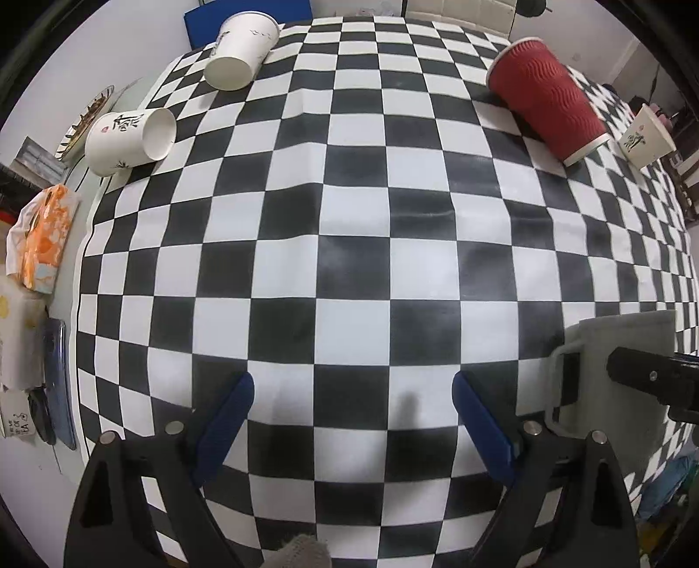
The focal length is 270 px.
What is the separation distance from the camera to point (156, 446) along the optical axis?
0.192ft

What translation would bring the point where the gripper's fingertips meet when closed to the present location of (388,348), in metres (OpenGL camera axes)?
(0.022, 0.005, -0.023)

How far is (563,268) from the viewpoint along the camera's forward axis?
0.16m

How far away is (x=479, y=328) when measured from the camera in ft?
0.50

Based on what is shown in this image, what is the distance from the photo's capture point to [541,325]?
5.93 inches

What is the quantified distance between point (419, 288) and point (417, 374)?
51mm

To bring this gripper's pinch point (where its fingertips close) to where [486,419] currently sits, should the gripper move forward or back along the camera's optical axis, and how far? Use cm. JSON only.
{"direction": "back", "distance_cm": 5.1}

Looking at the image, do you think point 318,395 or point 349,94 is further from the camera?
point 349,94

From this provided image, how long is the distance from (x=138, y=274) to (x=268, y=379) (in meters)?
0.14

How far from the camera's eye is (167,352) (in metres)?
0.16

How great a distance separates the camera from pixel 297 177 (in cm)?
17.5

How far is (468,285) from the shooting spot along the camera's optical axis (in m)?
0.16

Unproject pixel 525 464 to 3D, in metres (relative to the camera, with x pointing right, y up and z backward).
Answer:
(0.050, -0.048, -0.054)

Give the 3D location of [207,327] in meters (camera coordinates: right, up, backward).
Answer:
(-0.096, -0.021, -0.159)

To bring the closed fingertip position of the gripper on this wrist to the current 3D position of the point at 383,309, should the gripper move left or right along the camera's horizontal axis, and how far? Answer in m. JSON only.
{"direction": "right", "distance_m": 0.019}

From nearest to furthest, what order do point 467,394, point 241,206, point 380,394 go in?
1. point 467,394
2. point 380,394
3. point 241,206

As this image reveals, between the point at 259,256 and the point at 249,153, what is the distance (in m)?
0.09

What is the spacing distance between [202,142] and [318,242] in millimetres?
160

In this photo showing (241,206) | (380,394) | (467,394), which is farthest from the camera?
(241,206)

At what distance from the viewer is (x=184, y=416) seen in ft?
0.49

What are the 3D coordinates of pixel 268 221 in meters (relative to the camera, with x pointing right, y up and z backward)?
(-0.056, 0.050, -0.170)

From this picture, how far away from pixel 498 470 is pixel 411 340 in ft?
0.31

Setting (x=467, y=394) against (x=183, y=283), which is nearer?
(x=467, y=394)

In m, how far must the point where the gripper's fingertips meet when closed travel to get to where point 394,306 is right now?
0.05

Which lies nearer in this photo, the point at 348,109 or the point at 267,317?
the point at 267,317

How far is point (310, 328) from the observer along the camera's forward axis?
0.16 metres

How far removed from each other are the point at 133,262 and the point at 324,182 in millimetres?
175
